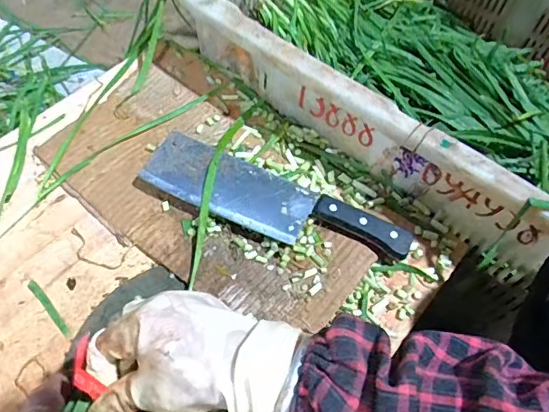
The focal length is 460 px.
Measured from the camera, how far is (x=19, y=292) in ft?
1.38

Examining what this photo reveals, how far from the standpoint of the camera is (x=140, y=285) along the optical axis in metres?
0.43

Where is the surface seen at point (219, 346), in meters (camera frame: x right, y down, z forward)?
(-0.034, 0.085, 0.282)

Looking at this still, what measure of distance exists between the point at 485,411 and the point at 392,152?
290 mm

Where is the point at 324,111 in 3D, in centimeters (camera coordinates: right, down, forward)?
(5.4, -10.2, 50.2)

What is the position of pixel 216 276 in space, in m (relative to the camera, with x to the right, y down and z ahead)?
(-0.054, 0.066, 0.433)

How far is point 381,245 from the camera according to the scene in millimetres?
443

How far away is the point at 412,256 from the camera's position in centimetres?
46.7

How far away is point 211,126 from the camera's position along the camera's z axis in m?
0.52

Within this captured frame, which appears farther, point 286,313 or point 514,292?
point 514,292

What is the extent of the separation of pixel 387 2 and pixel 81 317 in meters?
0.60

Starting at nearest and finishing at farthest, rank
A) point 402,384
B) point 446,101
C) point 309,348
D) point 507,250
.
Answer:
point 402,384
point 309,348
point 507,250
point 446,101

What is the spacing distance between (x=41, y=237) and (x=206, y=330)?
247mm

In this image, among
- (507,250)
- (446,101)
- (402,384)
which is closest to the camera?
(402,384)

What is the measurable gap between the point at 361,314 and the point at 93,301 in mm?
245

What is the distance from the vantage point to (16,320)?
40.8 cm

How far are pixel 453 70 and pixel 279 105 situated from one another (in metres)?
0.23

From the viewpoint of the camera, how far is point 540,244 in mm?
431

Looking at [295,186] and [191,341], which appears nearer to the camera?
[191,341]

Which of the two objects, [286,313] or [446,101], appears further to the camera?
[446,101]

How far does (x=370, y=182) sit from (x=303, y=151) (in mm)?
80

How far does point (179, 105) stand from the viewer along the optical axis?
1.757 feet

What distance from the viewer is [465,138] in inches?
20.82
